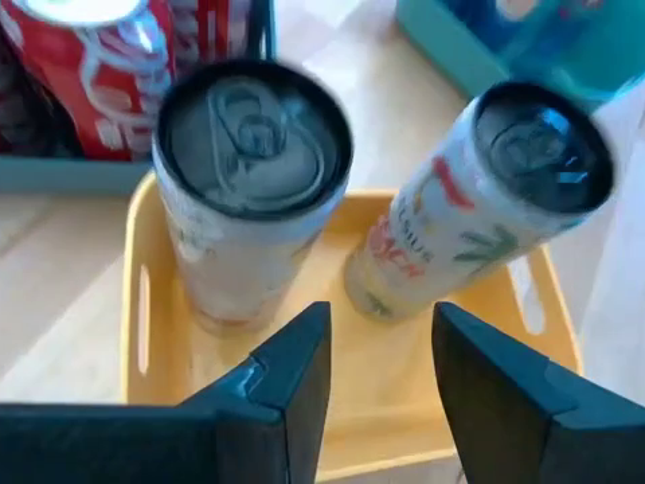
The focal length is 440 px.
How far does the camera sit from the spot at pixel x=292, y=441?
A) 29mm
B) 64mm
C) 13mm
B
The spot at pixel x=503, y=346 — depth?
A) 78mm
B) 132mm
A
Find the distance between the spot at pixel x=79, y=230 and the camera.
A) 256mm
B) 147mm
A
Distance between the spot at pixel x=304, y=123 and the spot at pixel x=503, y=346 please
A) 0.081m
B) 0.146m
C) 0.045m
A
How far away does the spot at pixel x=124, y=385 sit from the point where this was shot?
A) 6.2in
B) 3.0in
A
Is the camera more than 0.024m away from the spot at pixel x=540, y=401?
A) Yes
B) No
A
